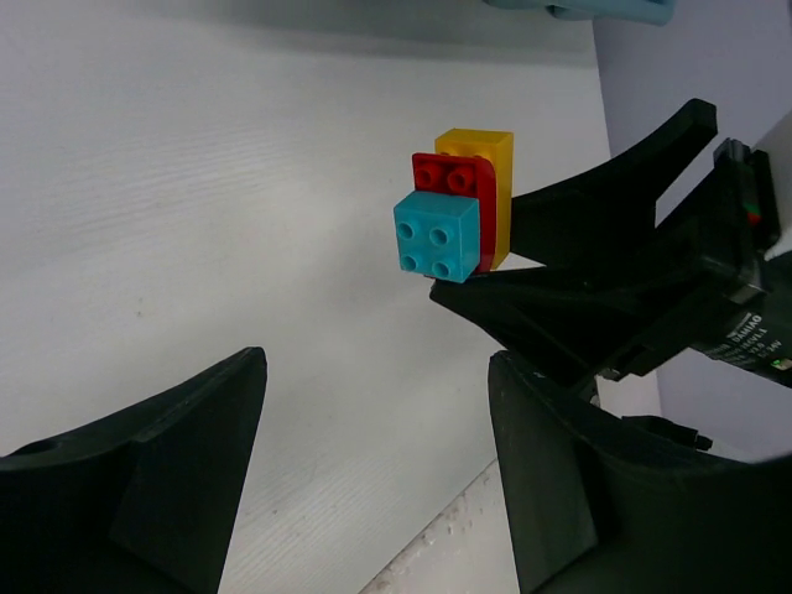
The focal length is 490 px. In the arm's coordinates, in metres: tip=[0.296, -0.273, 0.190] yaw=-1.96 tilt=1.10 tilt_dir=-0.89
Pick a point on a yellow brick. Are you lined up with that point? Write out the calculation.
Yellow brick: at (463, 142)
Where the gripper would land, going straight down: (176, 336)
Gap right in the picture ~ 0.062 m
Gap up in the picture ~ 0.086 m
Picture right, in the arm's axes = (cos(yaw), sin(yaw)) = (cos(-1.96), sin(-1.96)) = (-0.379, -0.925)
Picture up, in the arm's axes = (-sin(yaw), cos(yaw)) = (0.925, -0.379)
Move = gap right * picture right + gap up * picture up = 0.062 * (-0.379, -0.925) + 0.086 * (0.925, -0.379) = (0.056, -0.090) m
Goal = tip + move = (0.296, -0.273) + (0.056, -0.090) = (0.352, -0.363) m
Length of the move = sqrt(0.056**2 + (-0.090)**2) = 0.106 m
Lined up (within 0.02 m)? 0.106 >= 0.02, so no
